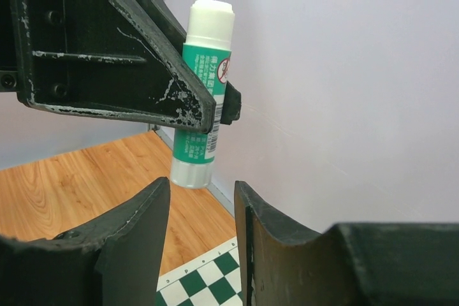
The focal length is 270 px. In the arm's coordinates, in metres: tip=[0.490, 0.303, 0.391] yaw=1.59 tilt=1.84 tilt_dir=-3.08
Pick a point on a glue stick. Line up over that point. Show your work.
Glue stick: pixel (194, 162)
Spot straight below the gripper: (201, 184)
Error right in the image ≈ -0.006 m
Error up in the image ≈ -0.020 m (measured parallel to the ground, though from here the point appears above the landing spot)
Image right, in the arm's axes = (cos(yaw), sin(yaw)) = (cos(1.59), sin(1.59)) = (-0.019, 1.000)
Image up, in the arm's axes = (-sin(yaw), cos(yaw)) = (-1.000, -0.019)
Move = error right · image right + error up · image up = -0.006 · (-0.019, 1.000) + (-0.020) · (-1.000, -0.019) = (0.020, -0.006) m
Goal = tip + move = (0.490, 0.303) + (0.020, -0.006) = (0.510, 0.297) m
Length of the move = √(0.020² + (-0.006)²) = 0.021 m
Lined up before moving (within 0.02 m)? 0.021 ≥ 0.02, so no
